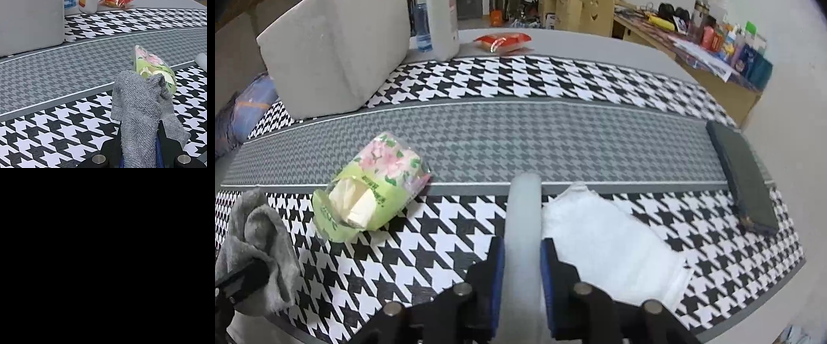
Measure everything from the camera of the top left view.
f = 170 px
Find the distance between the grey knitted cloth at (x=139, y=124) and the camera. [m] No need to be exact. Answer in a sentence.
The estimated depth of the grey knitted cloth at (x=139, y=124) from the camera is 0.10 m.
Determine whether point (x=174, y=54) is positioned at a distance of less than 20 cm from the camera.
Nope
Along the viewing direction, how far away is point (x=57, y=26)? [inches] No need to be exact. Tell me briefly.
Point (x=57, y=26) is at a depth of 10 in.
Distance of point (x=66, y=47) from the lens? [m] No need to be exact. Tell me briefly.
Point (x=66, y=47) has a depth from the camera of 0.27 m.
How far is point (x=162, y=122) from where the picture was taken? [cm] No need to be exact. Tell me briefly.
In camera coordinates, point (x=162, y=122) has a depth of 11 cm.
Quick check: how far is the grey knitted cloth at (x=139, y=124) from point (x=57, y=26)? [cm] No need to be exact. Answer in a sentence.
A straight line from the grey knitted cloth at (x=139, y=124) to point (x=57, y=26) would be 21 cm long.
